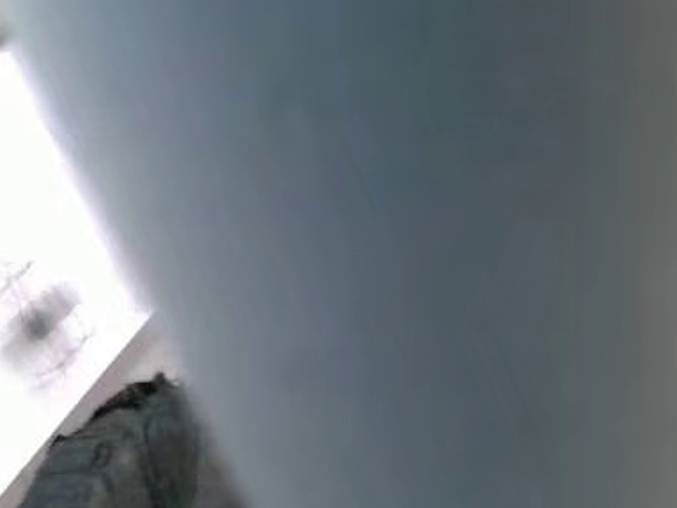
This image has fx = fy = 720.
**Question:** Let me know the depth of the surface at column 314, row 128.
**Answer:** 4.3 centimetres.

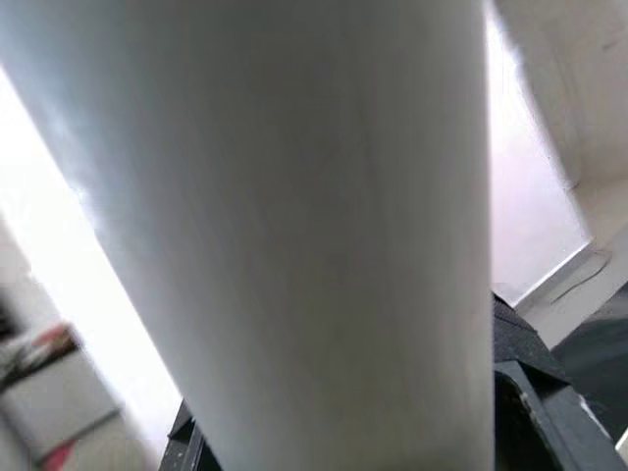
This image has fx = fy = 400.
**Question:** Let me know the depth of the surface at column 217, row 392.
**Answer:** 6.0 centimetres.

